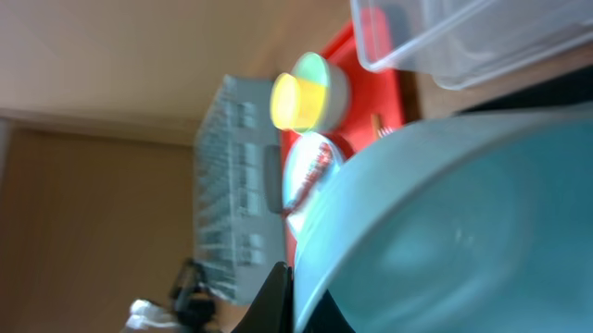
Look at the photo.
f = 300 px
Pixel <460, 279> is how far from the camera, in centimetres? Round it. 13 centimetres
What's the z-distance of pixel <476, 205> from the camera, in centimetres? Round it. 12 centimetres
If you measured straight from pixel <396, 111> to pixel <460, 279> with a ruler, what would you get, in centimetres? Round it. 25 centimetres
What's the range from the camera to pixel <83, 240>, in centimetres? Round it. 97 centimetres
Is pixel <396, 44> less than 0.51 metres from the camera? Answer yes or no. Yes
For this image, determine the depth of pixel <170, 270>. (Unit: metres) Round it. 1.04 metres
